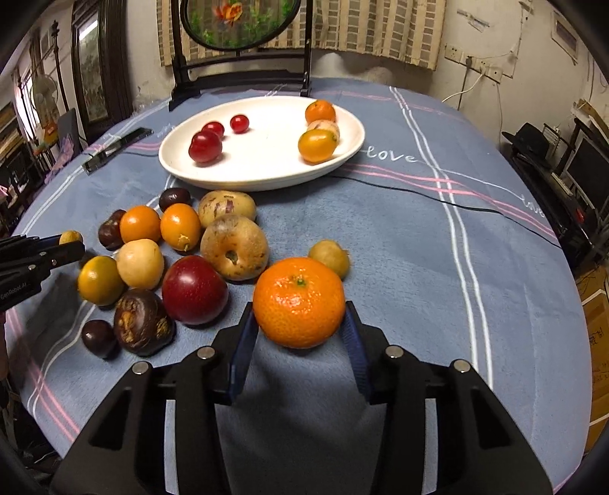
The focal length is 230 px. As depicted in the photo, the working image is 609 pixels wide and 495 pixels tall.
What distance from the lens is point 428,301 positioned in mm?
147

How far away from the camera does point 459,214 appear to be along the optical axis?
19.9 centimetres

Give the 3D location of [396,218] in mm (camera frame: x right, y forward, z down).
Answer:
(84, 196, -27)

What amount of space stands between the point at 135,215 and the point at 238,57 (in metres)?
0.50

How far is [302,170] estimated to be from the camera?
0.19 meters

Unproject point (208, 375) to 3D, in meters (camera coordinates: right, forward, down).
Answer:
(-0.031, 0.066, 0.043)

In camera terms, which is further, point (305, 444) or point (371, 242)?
point (371, 242)

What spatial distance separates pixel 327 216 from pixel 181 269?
12.4cm

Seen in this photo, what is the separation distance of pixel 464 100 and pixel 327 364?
1304mm

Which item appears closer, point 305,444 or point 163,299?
point 305,444

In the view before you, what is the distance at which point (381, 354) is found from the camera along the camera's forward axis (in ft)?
0.25

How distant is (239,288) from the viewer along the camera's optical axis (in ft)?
0.51

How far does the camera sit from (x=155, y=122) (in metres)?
0.39

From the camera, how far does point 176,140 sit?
25.9cm

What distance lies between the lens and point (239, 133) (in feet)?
0.98

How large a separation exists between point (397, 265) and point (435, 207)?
90mm

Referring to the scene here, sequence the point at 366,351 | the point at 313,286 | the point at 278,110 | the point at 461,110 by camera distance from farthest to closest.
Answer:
1. the point at 461,110
2. the point at 278,110
3. the point at 313,286
4. the point at 366,351

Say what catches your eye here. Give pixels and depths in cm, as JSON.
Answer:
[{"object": "mandarin", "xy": [299, 302], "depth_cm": 9.7}]
